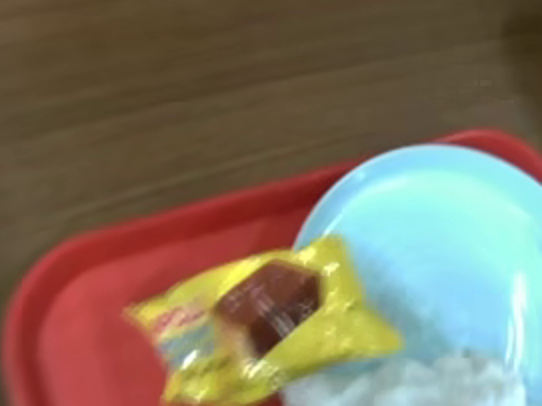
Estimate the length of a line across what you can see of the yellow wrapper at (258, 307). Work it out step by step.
Actual size ≈ 4.9 cm
Edge pixels: (240, 260), (286, 382)
Size in pixels = sqrt((286 - 240)^2 + (382 - 260)^2) = 130 px
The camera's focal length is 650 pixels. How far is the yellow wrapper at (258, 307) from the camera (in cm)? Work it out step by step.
Depth = focal length * actual size / size in pixels = 650 * 4.9 / 130 = 24.5 cm
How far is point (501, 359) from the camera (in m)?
0.33
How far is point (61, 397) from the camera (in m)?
0.28
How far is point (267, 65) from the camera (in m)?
0.35
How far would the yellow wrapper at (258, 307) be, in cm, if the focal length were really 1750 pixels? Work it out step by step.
Depth = focal length * actual size / size in pixels = 1750 * 4.9 / 130 = 66.0 cm
